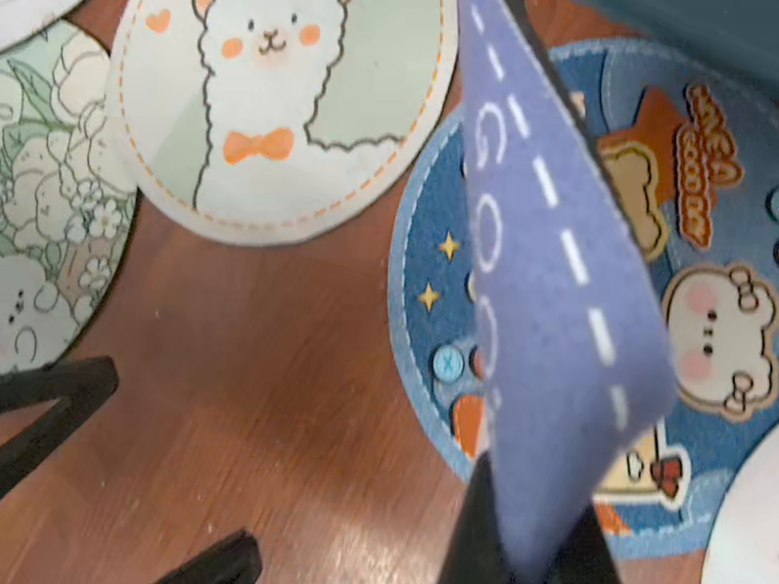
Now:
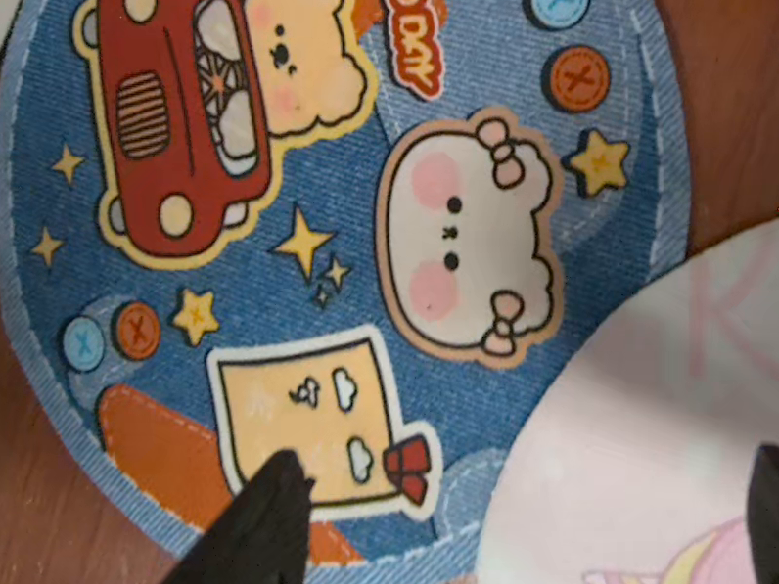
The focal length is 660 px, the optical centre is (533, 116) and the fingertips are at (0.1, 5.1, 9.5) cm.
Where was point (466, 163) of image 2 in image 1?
[721, 292]
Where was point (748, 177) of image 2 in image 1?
out of view
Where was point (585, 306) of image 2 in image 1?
out of view
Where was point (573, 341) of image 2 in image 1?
out of view
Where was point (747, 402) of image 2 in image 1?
out of view
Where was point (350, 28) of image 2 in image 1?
[653, 198]
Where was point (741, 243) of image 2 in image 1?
out of view
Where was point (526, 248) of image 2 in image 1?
[756, 349]
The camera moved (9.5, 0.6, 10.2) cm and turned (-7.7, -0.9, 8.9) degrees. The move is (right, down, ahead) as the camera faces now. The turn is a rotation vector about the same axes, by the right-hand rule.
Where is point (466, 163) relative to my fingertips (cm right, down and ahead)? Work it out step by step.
Match in image 1: (721, 292)
Lens distortion: small
Without the rotation = (721, 292) rotated by (7.7, 0.9, -8.9) degrees = (745, 170)
Shift in x = 745 − 466 = 279 px
Pixels from centre = 745 − 533 = 212 px
Depth = (focal length × move right − pixels from centre × move ahead) ÷ shift = (660 × 9.5 − 212 × 10.2) ÷ 279 = (6270 − 2162.4) ÷ 279 = 4107.6 ÷ 279 = 14.7 cm
Right of the camera = (x − centre x) × depth ÷ focal length = (466 − 533) × 14.7 ÷ 660 = -1.5 cm
Down from the camera = (y − centre y) × depth ÷ focal length = (163 − 116) × 14.7 ÷ 660 = 1.0 cm
From the fingertips = (right, down, depth) − fingertips = (-1.5, 1.0, 14.7) − (0.1, 5.1, 9.5) = (-1.6, -4.1, 5.2) cm
Between the fingers? no
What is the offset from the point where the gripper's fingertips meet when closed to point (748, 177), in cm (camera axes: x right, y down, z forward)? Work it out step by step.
Match in image 1: out of view, so can't triangulate
Estimated depth ≈ 13.2 cm
Right of the camera = (x − centre x) × depth ÷ focal length = (748 − 533) × 13.2 ÷ 660 = 4.3 cm
Down from the camera = (y − centre y) × depth ÷ focal length = (177 − 116) × 13.2 ÷ 660 = 1.2 cm
From the fingertips = (right, down, depth) − fingertips = (4.3, 1.2, 13.2) − (0.1, 5.1, 9.5) = (4.2, -3.9, 3.7) cm
Between the fingers? no
